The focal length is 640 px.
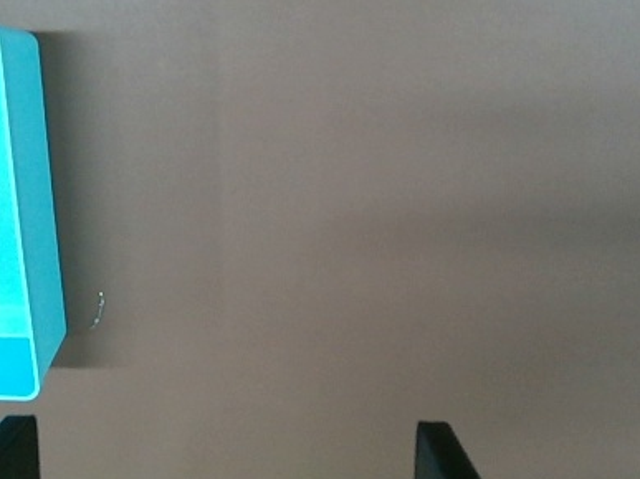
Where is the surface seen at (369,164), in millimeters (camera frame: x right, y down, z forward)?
(45, -70, 596)

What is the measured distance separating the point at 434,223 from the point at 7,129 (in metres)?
0.383

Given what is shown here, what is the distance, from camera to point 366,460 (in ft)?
2.284

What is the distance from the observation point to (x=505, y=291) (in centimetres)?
64.2

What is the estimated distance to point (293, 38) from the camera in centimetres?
55.7

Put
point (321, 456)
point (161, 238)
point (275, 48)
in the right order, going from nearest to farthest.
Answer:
point (275, 48) → point (161, 238) → point (321, 456)

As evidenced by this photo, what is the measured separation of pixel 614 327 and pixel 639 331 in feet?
0.082

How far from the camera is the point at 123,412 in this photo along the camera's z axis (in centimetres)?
66.7

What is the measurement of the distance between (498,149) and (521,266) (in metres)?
0.119

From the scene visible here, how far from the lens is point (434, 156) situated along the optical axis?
0.597 m

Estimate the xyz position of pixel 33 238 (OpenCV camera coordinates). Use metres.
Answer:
(-0.249, -0.001, 0.539)

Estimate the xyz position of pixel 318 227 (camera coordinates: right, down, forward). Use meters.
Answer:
(-0.002, -0.012, 0.613)

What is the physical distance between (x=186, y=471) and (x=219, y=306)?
0.654 feet

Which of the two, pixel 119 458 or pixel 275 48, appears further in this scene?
pixel 119 458

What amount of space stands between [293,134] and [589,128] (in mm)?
268

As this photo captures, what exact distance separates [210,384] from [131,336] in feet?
0.313

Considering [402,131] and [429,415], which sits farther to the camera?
[429,415]

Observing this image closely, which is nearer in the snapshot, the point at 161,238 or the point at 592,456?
the point at 161,238

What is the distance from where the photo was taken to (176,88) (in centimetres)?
56.5

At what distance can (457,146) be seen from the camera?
1.951 feet

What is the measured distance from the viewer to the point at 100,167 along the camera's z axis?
585mm

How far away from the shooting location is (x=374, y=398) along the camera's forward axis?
2.209 ft

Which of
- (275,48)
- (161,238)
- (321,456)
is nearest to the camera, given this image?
(275,48)
